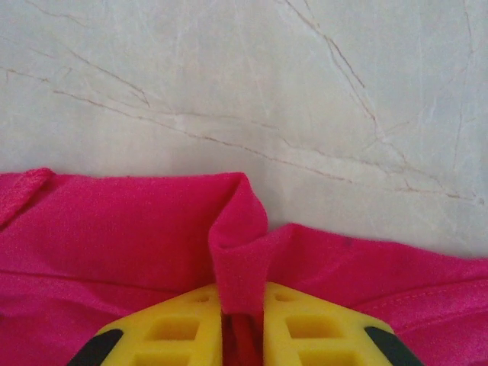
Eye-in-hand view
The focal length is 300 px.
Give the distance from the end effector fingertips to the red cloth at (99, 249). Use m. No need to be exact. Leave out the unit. 0.05
